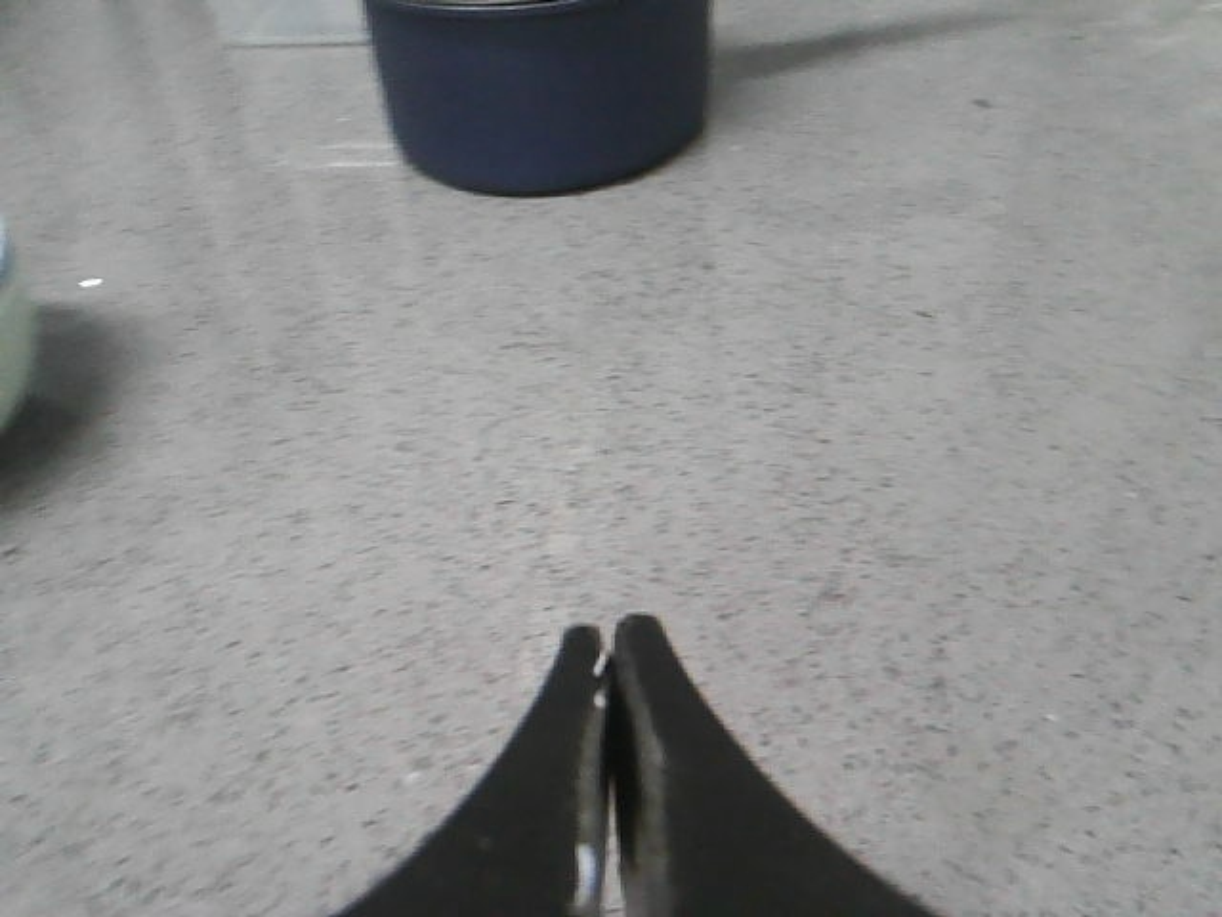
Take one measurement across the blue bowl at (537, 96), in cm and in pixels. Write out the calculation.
Physical size ≈ 14.5 cm
Edges: (386, 97), (705, 97)
Apparent size = 705 - 386 = 319 px
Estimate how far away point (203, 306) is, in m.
0.38
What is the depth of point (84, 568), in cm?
28.5
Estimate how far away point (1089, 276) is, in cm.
35.4
